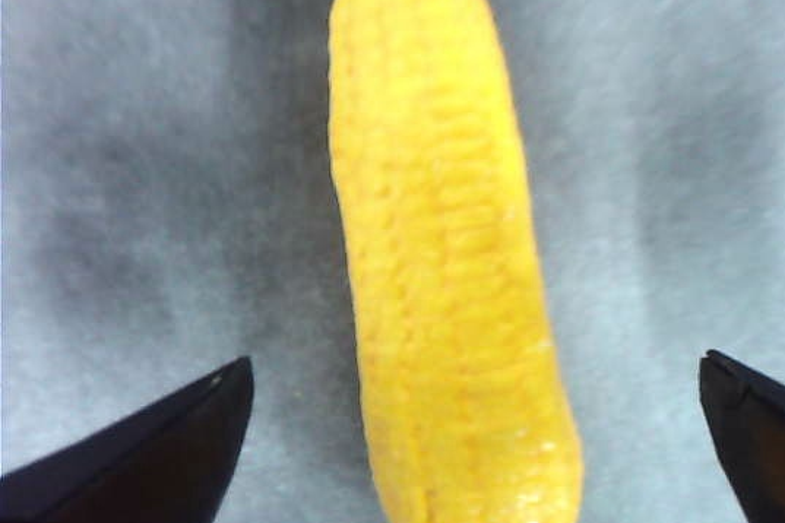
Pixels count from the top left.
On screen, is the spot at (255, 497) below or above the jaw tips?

below

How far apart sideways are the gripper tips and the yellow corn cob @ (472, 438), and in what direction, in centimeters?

left by 0.1 cm

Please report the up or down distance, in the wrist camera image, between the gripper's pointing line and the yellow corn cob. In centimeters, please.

down by 0.6 cm

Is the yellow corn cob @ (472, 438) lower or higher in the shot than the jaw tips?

lower

